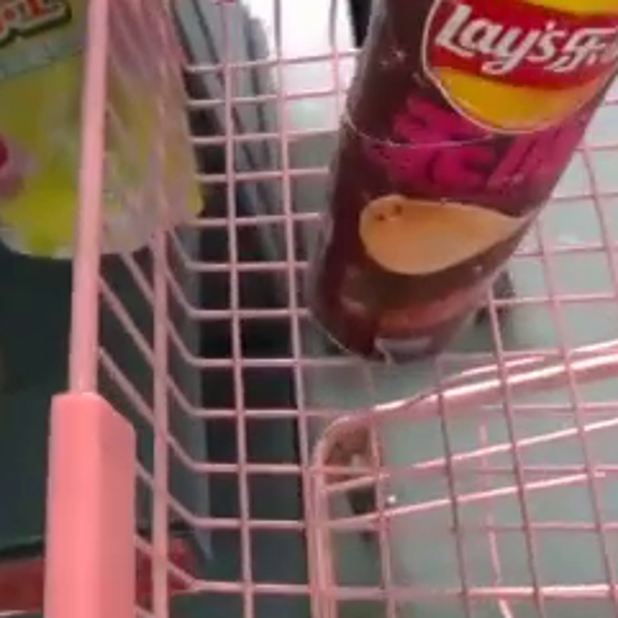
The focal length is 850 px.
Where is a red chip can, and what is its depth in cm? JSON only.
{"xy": [521, 3], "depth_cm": 15.9}
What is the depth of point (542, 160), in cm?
20.6
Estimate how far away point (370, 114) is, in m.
0.211
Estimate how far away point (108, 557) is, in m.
0.183
